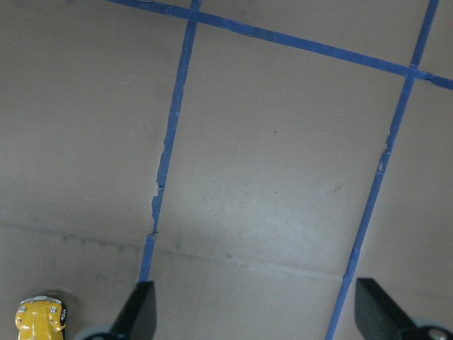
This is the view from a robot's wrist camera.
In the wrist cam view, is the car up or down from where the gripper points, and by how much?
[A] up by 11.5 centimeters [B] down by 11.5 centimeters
B
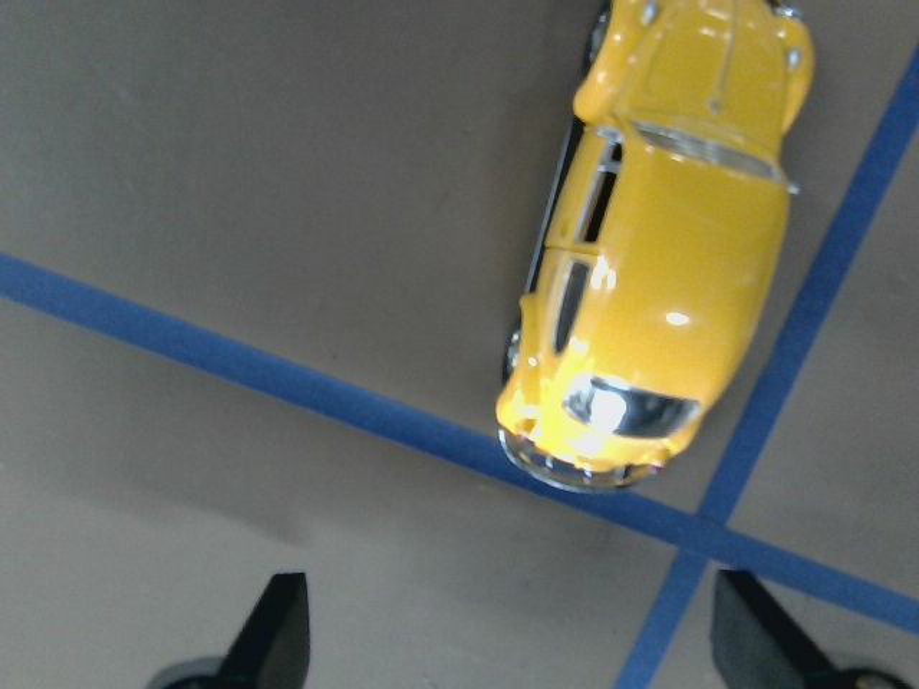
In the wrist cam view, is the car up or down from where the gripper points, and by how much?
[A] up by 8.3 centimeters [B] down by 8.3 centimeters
A
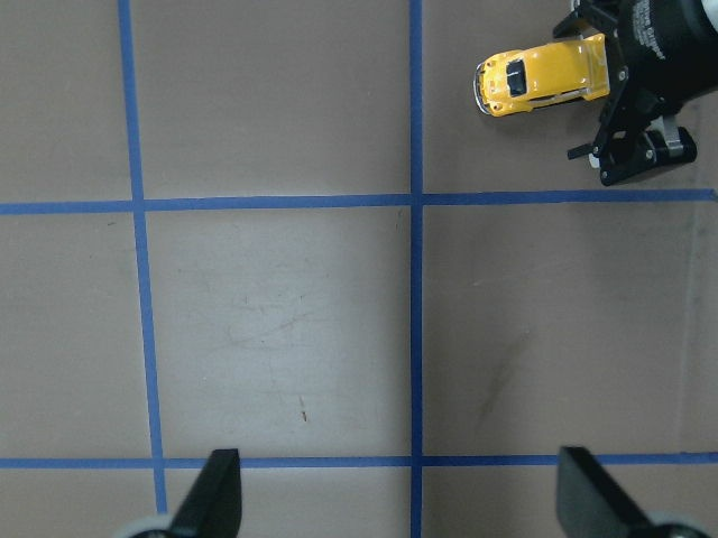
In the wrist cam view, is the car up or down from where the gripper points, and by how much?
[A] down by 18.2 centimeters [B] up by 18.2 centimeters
B
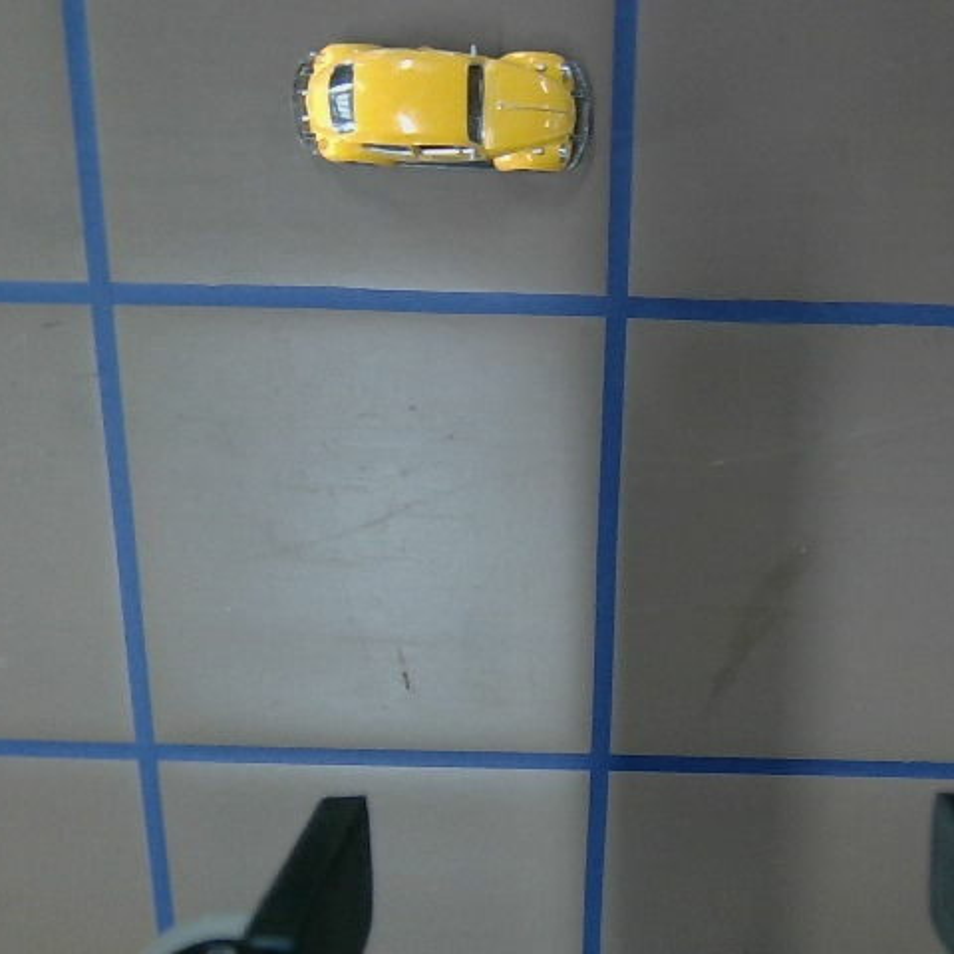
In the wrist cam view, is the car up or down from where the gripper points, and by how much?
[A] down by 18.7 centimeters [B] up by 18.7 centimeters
B
